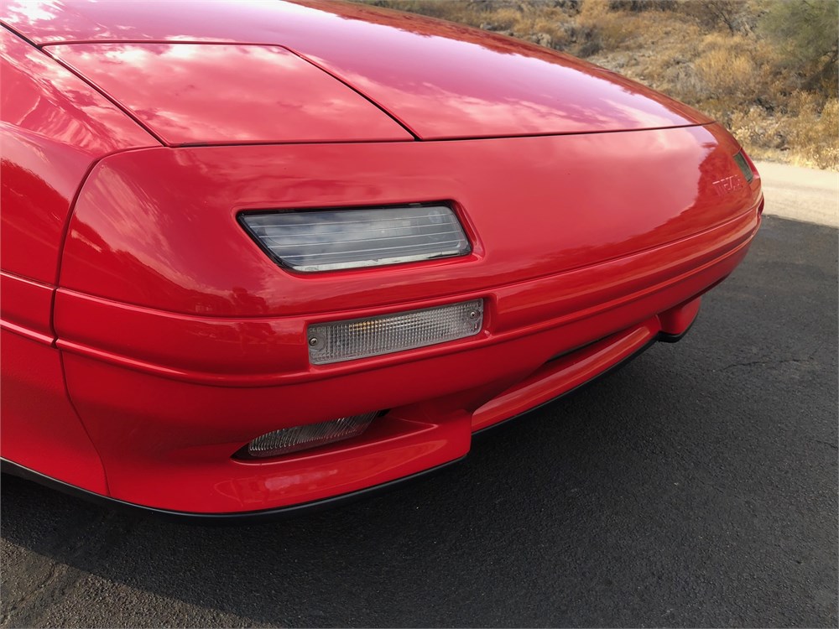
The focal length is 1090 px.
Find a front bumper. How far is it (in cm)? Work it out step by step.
Pixel: (424, 392)
Endpoints: (91, 433), (741, 257)
Size in the image = sqrt((741 - 91)^2 + (433 - 257)^2) = 673 px
Physical size: about 115.0 cm
Depth = focal length * physical size / size in the image = 1090 * 115.0 / 673 = 186.3 cm
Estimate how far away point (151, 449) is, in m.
1.827
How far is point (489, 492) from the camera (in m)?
2.412
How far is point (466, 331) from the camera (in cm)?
186.7
